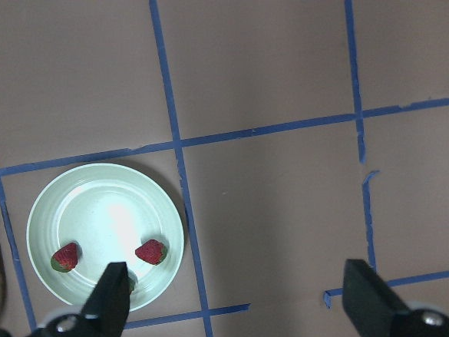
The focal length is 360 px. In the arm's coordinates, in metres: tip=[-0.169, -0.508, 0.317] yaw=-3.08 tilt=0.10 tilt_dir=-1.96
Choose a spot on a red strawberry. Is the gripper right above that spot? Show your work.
Red strawberry: at (153, 251)
Where the gripper would land: (214, 184)
Gap right in the image ~ -0.078 m
Gap up in the image ~ -0.081 m
Image right, in the arm's axes = (cos(yaw), sin(yaw)) = (cos(-3.08), sin(-3.08)) = (-0.998, -0.062)
Image up, in the arm's axes = (-sin(yaw), cos(yaw)) = (0.062, -0.998)
Move = gap right * image right + gap up * image up = -0.078 * (-0.998, -0.062) + (-0.081) * (0.062, -0.998) = (0.073, 0.086) m
New position = tip + move = (-0.169, -0.508) + (0.073, 0.086) = (-0.096, -0.422) m
Length of the move = sqrt(0.073**2 + 0.086**2) = 0.113 m
Lined up (within 0.02 m)? 0.113 >= 0.02, so no
